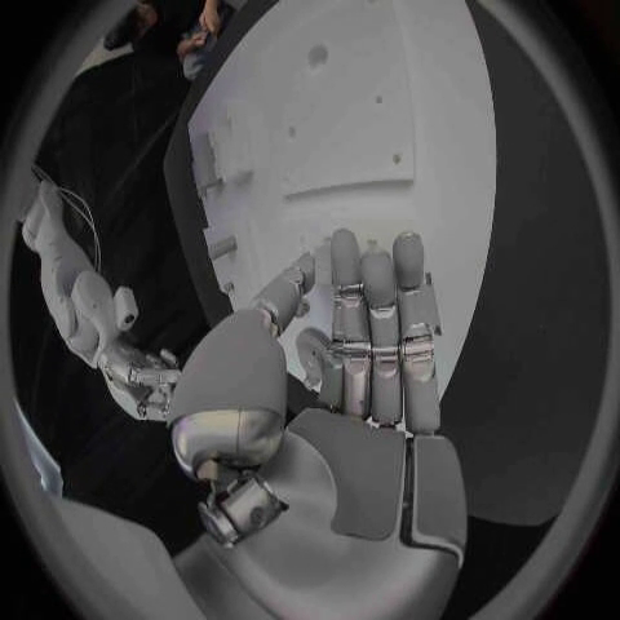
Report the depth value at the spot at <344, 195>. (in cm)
12.6
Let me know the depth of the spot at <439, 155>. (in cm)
7.7
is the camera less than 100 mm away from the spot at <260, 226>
no
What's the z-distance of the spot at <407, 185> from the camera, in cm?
9.7
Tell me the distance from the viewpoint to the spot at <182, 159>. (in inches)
10.6
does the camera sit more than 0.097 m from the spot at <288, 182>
yes
